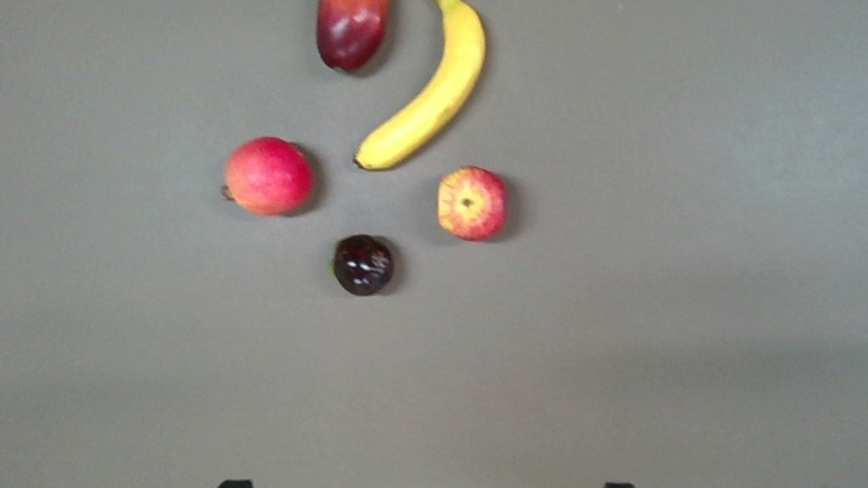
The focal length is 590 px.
**the apple located at 472,191 how wide
[A] 38 mm [B] 97 mm [C] 61 mm**
C

**How far into the scene is the banana located at 411,127, counting from the camera?
[A] 870 mm [B] 559 mm [C] 1354 mm [D] 2107 mm**
B

**Taking depth into account, what's the distance between the banana located at 411,127 and the apple located at 472,191?
[A] 90 mm [B] 159 mm**
A

**What is the depth value of the apple located at 472,191?
[A] 279 mm [B] 534 mm**
B

